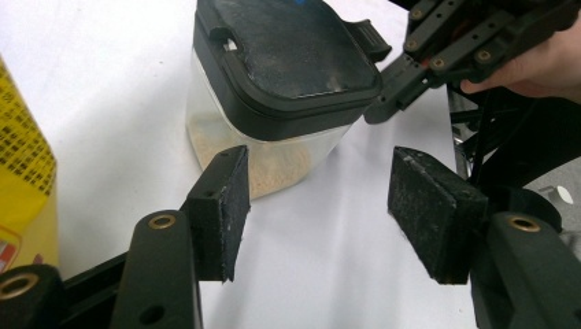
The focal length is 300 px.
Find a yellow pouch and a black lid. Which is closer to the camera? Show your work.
Yellow pouch: at (29, 235), depth ≈ 8.8 cm
Black lid: at (295, 82), depth ≈ 12.3 cm
Compare the depths: 8.8 < 12.3
Closer: yellow pouch
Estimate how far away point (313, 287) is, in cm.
16.8
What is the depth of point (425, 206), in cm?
8.1
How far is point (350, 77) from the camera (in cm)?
13.7
